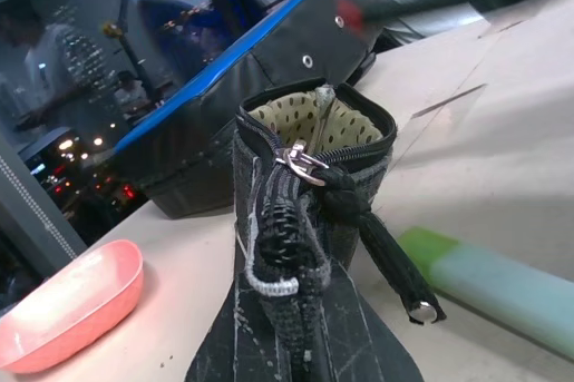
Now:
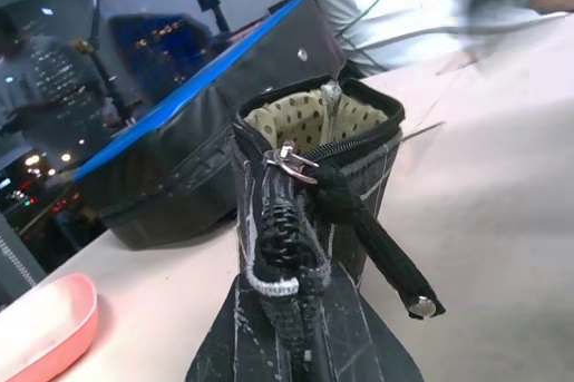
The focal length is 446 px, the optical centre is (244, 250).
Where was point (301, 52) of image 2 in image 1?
[338, 19]
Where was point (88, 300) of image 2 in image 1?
[134, 263]
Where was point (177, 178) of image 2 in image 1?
[217, 145]
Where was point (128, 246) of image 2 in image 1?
[168, 215]
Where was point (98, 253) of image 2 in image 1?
[140, 222]
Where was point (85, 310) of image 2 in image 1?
[130, 272]
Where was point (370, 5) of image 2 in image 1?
out of view
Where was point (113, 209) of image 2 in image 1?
[154, 178]
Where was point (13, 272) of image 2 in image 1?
[56, 246]
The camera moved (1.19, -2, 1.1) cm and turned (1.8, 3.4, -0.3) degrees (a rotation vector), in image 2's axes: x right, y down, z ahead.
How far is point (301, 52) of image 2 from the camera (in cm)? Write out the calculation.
Match in image 1: (338, 19)
Lens distortion: small
Without the rotation = (338, 19) rotated by (-1.8, -3.4, 0.3) degrees = (311, 39)
Shift in y = 39 - 52 = -13 px
Pixels from centre = 39 - 250 = -211 px
Depth = (focal length · move down - pixels from centre · move ahead) / shift = (446 · (-2) - (-211) · 1.1) / (-13) = (-892 - (-232.1)) / (-13) = -659.9 / (-13) = 50.8 cm
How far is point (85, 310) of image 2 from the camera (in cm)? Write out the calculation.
Match in image 1: (130, 272)
Lens distortion: small
Without the rotation = (130, 272) rotated by (-1.8, -3.4, 0.3) degrees = (101, 286)
Shift in y = 286 - 310 = -24 px
Pixels from centre = 286 - 250 = 36 px
Depth = (focal length · move down - pixels from centre · move ahead) / shift = (446 · (-2) - 36 · 1.1) / (-24) = (-892 - 39.6) / (-24) = -931.6 / (-24) = 38.8 cm
